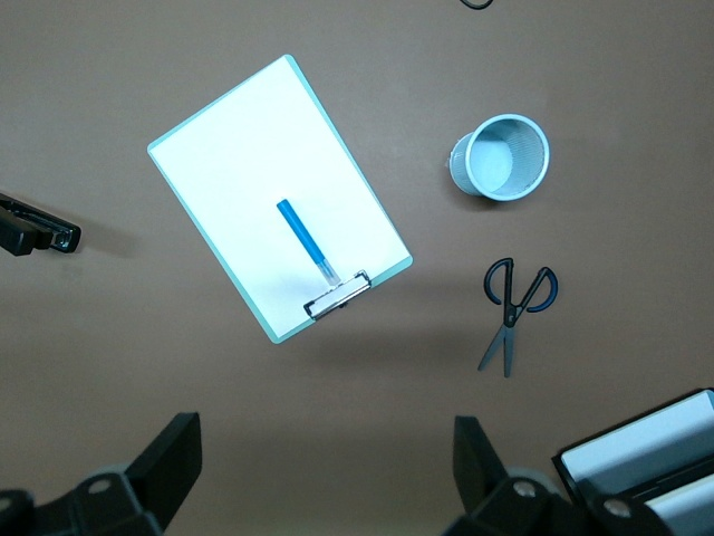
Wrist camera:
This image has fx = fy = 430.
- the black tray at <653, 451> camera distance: 22.9 in
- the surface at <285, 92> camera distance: 21.4 in
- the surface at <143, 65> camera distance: 21.4 in
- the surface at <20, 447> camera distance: 24.4 in
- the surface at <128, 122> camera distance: 21.8 in
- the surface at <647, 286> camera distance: 22.5 in
